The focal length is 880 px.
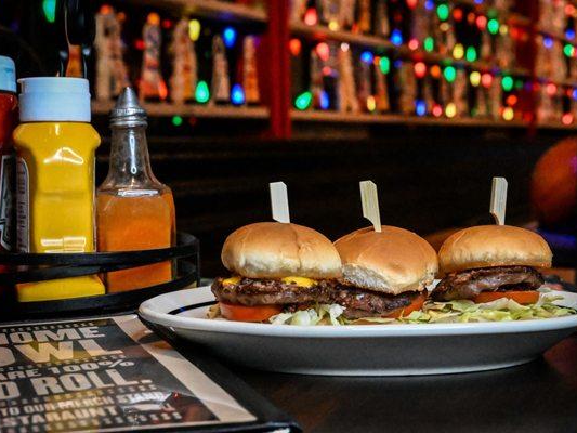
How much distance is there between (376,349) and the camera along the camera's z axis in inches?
27.8

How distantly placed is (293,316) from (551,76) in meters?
8.19

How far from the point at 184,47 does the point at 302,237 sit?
2814mm

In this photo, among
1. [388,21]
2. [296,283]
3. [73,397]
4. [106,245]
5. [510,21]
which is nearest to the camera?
[73,397]

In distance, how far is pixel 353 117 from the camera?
483cm

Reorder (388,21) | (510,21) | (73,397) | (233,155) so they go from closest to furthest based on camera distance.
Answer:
1. (73,397)
2. (233,155)
3. (388,21)
4. (510,21)

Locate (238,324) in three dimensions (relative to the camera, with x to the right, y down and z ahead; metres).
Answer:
(-0.04, 0.09, 0.71)

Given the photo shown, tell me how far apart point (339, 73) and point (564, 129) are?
4.70 meters

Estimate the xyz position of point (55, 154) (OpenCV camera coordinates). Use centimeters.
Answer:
(-26, -7, 97)

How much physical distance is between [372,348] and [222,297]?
190 millimetres

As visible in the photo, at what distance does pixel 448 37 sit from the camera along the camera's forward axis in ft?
21.0

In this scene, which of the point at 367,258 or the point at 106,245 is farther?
the point at 106,245

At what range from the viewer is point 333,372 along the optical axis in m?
0.73

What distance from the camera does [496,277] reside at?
0.92 metres

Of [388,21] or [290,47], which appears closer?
[290,47]

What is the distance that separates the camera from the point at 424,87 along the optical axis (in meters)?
6.11

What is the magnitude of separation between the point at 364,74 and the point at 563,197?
9.01ft

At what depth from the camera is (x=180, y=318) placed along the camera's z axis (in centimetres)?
74

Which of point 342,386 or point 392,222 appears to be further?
point 392,222

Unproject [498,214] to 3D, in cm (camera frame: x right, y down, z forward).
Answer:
(23, 0, 97)

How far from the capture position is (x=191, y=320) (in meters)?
0.73

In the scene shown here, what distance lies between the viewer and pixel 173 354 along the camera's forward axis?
2.46 ft

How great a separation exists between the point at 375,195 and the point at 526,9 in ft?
25.2
